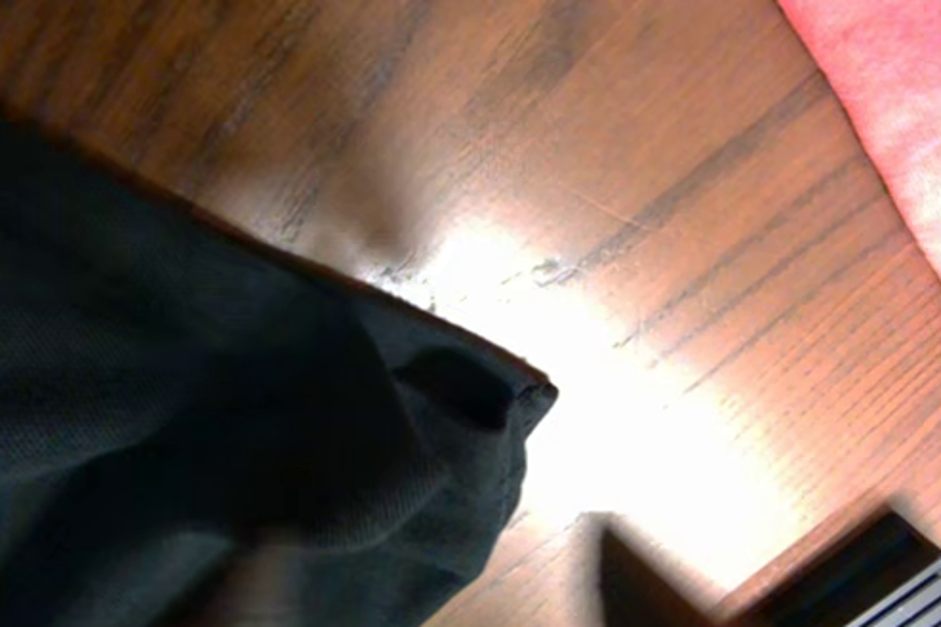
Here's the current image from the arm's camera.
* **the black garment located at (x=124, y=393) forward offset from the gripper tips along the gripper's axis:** 2.1 cm
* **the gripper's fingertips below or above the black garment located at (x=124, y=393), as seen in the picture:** below
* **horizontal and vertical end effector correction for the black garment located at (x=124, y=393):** left 5.3 cm, then up 1.8 cm
